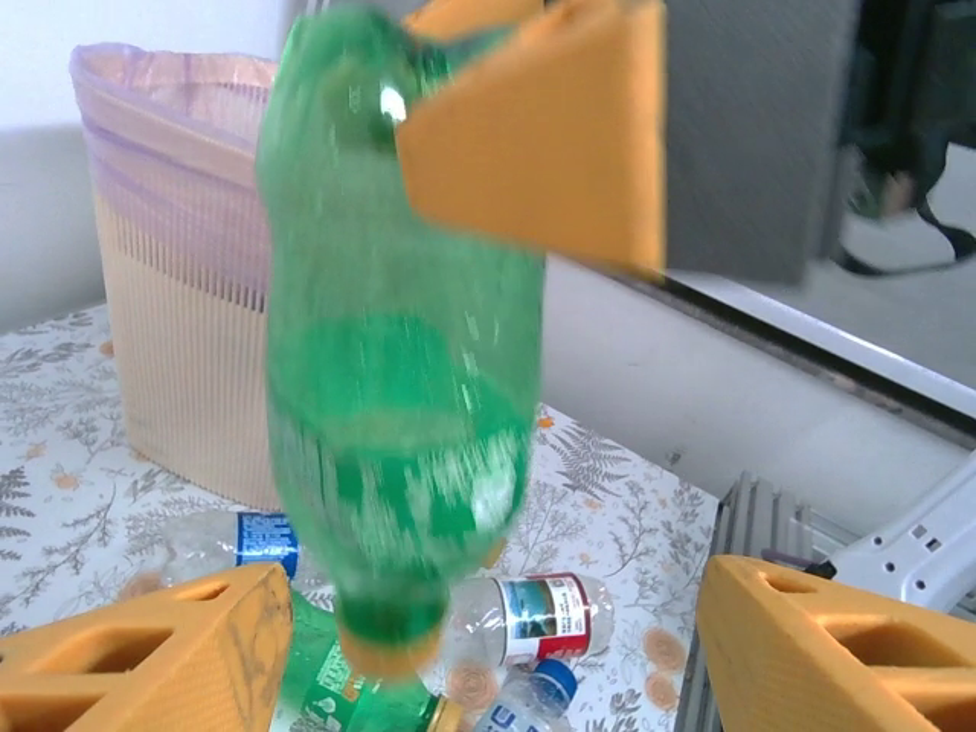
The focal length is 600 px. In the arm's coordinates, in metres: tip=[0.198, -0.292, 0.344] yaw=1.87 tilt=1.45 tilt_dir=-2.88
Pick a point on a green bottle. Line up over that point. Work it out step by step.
Green bottle: pixel (324, 697)
Going straight down, the gripper lands: below the image
Gap right in the image ≈ -0.019 m
Gap up in the image ≈ 0.132 m
Image right, in the arm's axes = (cos(yaw), sin(yaw)) = (cos(1.87), sin(1.87)) = (-0.295, 0.956)
Image up, in the arm's axes = (-sin(yaw), cos(yaw)) = (-0.956, -0.295)
Move = gap right × image right + gap up × image up = -0.019 × (-0.295, 0.956) + 0.132 × (-0.956, -0.295) = (-0.121, -0.057) m
New position = tip + move = (0.198, -0.292) + (-0.121, -0.057) = (0.077, -0.349) m
Length of the move = √((-0.121)² + (-0.057)²) = 0.134 m
Already lined up (within 0.02 m)? 0.134 ≥ 0.02, so no
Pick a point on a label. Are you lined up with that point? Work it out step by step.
Label: pixel (546, 609)
Going straight down, the gripper lands: below the image
Gap right in the image ≈ 0.121 m
Gap up in the image ≈ 0.211 m
Image right, in the arm's axes = (cos(yaw), sin(yaw)) = (cos(1.87), sin(1.87)) = (-0.295, 0.956)
Image up, in the arm's axes = (-sin(yaw), cos(yaw)) = (-0.956, -0.295)
Move = gap right × image right + gap up × image up = 0.121 × (-0.295, 0.956) + 0.211 × (-0.956, -0.295) = (-0.237, 0.053) m
New position = tip + move = (0.198, -0.292) + (-0.237, 0.053) = (-0.039, -0.239) m
Length of the move = √((-0.237)² + 0.053²) = 0.243 m
Lined up (within 0.02 m)? 0.243 ≥ 0.02, so no
